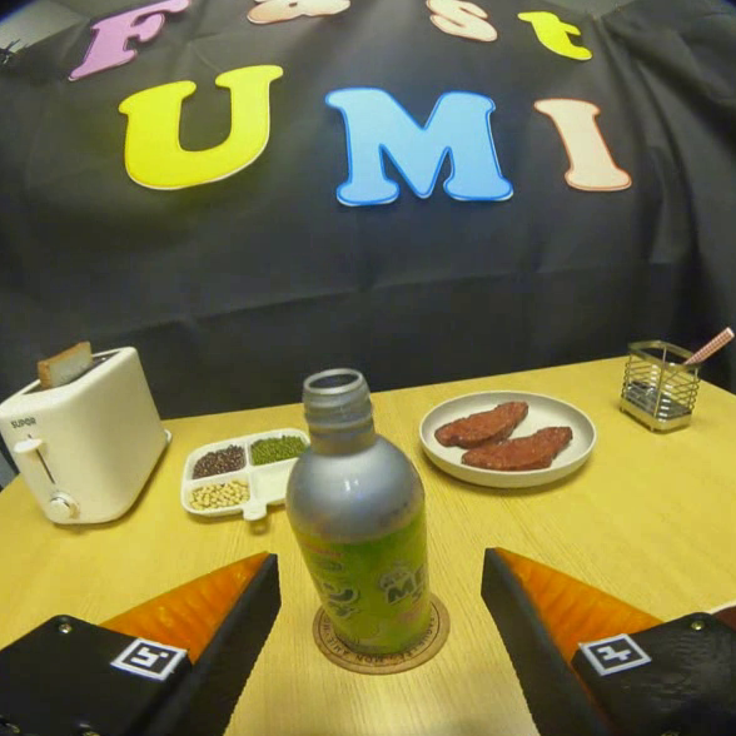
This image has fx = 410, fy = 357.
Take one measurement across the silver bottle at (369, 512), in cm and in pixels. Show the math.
Physical size ≈ 5.5 cm
Edge pixels: (290, 520), (424, 507)
Size in the image = √((424 − 290)² + (520 − 507)²) = 135 px
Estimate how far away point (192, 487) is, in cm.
39.8
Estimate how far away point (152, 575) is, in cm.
28.3
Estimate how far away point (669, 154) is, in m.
0.629
